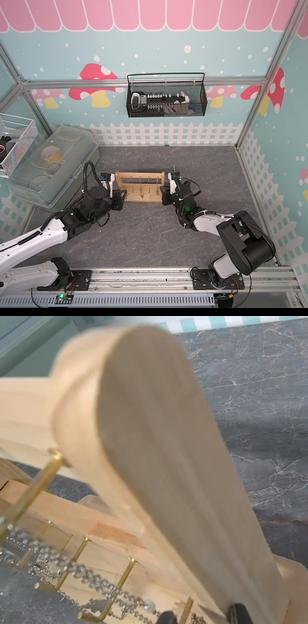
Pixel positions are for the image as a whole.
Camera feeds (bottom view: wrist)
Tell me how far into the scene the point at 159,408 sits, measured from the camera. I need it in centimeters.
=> 6.7
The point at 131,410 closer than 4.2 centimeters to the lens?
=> No.
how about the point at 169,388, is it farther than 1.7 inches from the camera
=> Yes.
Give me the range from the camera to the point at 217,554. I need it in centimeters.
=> 9.0
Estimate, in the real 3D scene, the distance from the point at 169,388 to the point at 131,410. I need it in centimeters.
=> 1.3
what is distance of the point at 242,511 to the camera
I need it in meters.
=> 0.101
